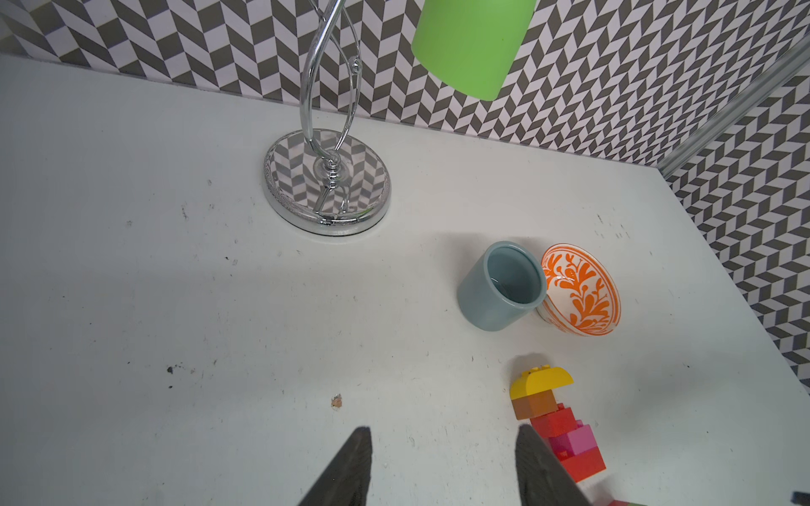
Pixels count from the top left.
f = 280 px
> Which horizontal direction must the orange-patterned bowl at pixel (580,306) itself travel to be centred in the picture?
left
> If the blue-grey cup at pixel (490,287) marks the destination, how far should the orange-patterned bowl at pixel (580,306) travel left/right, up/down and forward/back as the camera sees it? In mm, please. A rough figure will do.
left by 141 / up by 29 / back by 102
